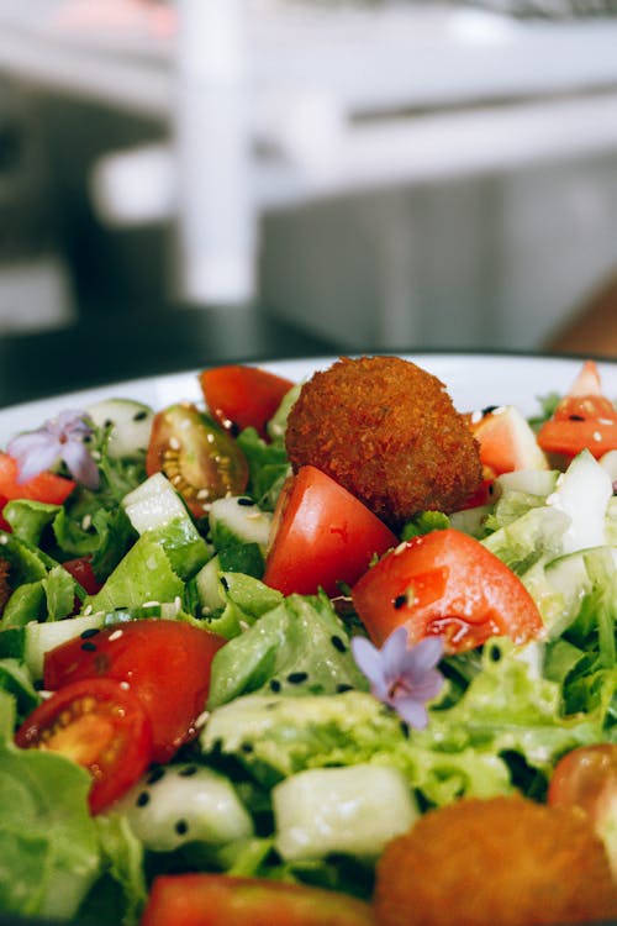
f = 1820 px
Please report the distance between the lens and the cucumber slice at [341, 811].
328 millimetres
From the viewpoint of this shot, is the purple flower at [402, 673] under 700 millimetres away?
yep
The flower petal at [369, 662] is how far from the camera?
340 millimetres
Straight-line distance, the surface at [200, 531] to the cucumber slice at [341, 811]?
126 millimetres
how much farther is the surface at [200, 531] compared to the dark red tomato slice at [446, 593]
75 millimetres
